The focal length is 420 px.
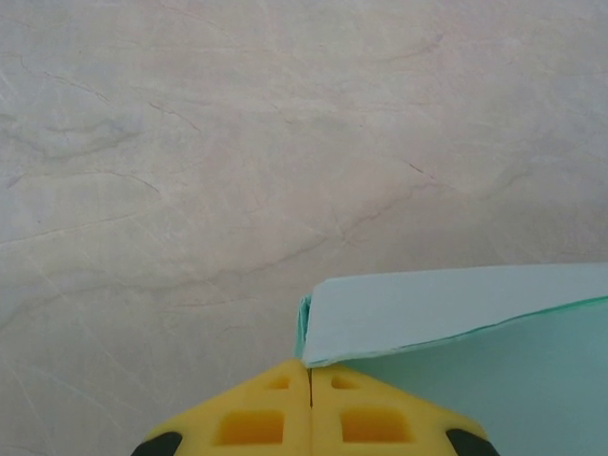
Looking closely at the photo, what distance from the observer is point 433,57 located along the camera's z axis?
31.8cm

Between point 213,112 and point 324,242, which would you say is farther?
point 213,112

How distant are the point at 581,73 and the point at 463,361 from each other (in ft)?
0.91

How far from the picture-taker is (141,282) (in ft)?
0.76

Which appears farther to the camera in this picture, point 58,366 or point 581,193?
point 581,193

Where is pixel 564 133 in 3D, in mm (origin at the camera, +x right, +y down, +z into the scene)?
(170, -61, 271)

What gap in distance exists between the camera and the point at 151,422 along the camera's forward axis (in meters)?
0.19

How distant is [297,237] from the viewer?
24.2 centimetres

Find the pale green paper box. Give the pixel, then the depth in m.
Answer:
(509,344), 0.126 m

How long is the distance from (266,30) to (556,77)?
8.86 inches

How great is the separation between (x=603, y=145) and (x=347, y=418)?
280mm

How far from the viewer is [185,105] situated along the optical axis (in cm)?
30.4

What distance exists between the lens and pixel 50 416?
0.20m

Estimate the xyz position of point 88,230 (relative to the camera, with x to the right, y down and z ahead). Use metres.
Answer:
(-0.128, 0.002, 0.252)

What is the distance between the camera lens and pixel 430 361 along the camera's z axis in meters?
0.12

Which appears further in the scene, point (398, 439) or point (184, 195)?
point (184, 195)

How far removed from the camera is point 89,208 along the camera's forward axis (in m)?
0.26

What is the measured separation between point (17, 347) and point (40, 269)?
45 millimetres
